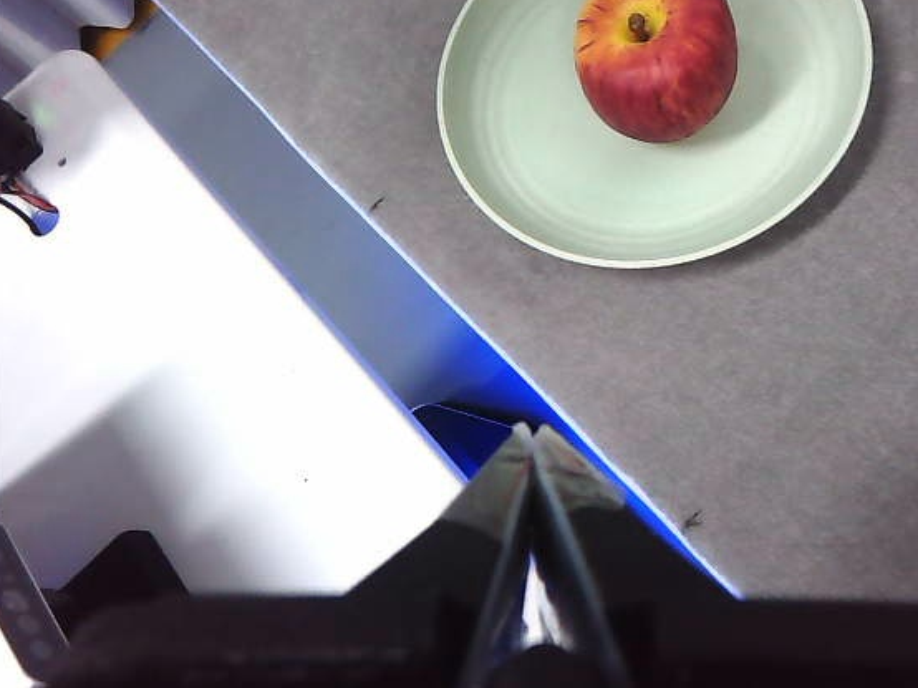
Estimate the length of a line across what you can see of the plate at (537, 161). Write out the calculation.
Real size ≈ 20.1 cm
Edges: (436, 90), (869, 90)
Size in pixels = 869 - 436 = 433 px
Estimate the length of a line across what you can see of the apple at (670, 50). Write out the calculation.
Real size ≈ 6.7 cm
Edges: (575, 50), (736, 50)
Size in pixels = 736 - 575 = 161 px
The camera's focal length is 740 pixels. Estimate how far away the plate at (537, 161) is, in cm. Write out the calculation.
Depth = focal length * real size / size in pixels = 740 * 20.1 / 433 = 34.4 cm
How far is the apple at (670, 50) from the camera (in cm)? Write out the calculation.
Depth = focal length * real size / size in pixels = 740 * 6.7 / 161 = 30.8 cm
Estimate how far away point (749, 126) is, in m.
0.353
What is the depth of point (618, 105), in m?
0.320
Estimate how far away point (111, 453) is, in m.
0.398
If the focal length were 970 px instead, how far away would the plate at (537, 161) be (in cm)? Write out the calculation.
Depth = focal length * real size / size in pixels = 970 * 20.1 / 433 = 45.0 cm
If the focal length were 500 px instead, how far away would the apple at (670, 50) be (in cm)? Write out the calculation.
Depth = focal length * real size / size in pixels = 500 * 6.7 / 161 = 20.8 cm
